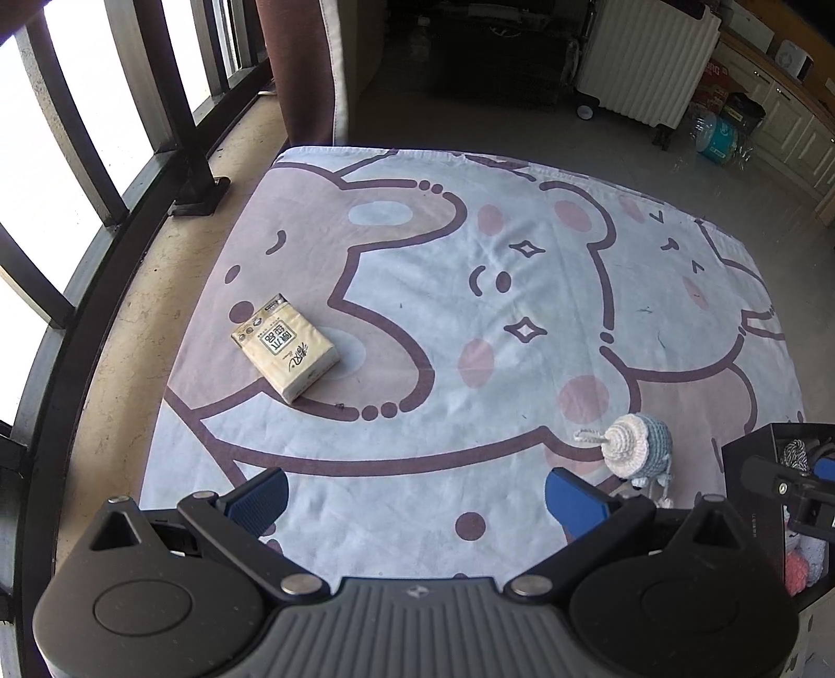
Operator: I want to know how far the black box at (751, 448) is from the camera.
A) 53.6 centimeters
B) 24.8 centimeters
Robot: B
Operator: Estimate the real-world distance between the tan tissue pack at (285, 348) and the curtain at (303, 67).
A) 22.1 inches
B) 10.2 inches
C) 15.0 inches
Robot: C
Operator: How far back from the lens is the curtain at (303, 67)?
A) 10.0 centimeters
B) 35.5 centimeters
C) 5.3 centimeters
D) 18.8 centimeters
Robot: B
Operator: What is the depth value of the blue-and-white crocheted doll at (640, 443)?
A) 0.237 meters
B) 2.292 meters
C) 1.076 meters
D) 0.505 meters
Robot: A
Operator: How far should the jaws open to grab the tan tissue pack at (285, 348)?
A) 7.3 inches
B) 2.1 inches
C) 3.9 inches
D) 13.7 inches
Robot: B
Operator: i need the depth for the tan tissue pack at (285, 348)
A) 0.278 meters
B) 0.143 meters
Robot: A
